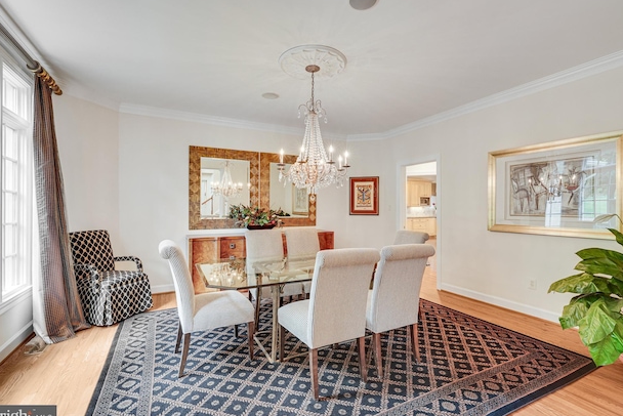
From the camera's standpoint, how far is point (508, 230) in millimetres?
3702

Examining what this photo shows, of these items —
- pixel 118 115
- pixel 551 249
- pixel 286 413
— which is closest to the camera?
pixel 286 413

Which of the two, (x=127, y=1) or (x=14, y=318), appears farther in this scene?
(x=14, y=318)

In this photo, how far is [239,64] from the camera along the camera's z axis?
9.65 ft

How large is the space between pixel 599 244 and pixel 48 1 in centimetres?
500

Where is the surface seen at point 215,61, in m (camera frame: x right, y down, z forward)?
(-0.91, -1.39, 2.90)

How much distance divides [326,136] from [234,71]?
2.82 metres

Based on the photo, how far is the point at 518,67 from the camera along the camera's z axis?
3.01m

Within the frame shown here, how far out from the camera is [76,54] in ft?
9.28

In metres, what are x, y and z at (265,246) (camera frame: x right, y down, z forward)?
(-0.53, 0.45, 3.53)

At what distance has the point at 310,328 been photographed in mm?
2024

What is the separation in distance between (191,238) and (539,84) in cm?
469

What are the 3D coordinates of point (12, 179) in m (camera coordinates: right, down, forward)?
(-2.75, -0.26, 2.83)

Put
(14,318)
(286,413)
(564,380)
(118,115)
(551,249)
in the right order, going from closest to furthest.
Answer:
(286,413) → (564,380) → (14,318) → (551,249) → (118,115)

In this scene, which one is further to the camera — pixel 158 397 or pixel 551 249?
pixel 551 249

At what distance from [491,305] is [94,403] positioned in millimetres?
4153

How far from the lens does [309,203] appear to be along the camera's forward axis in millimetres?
5587

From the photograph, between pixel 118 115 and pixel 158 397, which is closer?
pixel 158 397

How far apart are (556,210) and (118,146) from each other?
5462 mm

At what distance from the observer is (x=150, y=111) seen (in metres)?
4.33

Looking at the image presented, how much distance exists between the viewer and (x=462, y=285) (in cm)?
429

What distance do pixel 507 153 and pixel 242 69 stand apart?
3243 mm

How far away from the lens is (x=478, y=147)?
4.07m
